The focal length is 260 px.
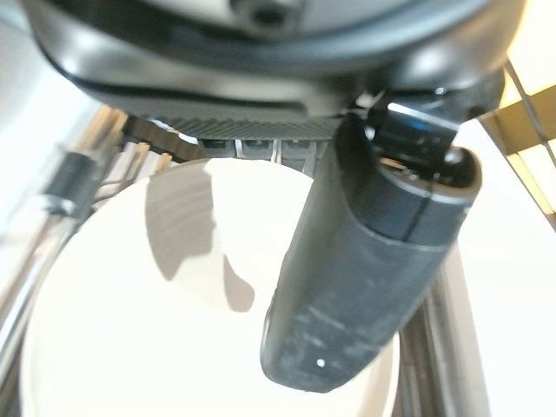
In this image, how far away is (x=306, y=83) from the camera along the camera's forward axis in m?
0.050

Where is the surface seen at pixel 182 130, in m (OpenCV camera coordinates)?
(-0.028, -0.024, 0.070)

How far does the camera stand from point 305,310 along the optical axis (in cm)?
6.9

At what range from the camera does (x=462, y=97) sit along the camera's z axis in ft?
0.172

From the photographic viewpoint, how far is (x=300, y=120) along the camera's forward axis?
2.48 inches

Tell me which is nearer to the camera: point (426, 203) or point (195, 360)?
point (426, 203)

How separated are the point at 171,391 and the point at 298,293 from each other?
0.126 metres

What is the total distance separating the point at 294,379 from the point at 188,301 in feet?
0.325

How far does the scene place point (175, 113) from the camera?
0.061 meters

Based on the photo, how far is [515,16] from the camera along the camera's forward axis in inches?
1.71

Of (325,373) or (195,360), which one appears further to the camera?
(195,360)

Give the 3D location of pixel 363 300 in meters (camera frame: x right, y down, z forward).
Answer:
(0.017, 0.018, 0.060)

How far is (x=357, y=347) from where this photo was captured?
0.224ft

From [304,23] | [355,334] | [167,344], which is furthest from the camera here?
[167,344]

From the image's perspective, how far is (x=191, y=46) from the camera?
0.044 m

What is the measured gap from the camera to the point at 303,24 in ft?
0.136

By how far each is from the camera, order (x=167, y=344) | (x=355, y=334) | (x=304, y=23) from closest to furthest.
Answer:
(x=304, y=23) → (x=355, y=334) → (x=167, y=344)

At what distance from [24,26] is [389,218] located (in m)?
0.074

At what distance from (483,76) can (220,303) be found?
0.551 feet

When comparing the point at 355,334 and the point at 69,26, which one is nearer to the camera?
the point at 69,26

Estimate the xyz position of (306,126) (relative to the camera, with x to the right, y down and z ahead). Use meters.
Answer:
(0.004, -0.024, 0.067)

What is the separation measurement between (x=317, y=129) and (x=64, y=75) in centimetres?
5.5

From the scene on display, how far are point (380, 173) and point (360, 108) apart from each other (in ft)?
0.057
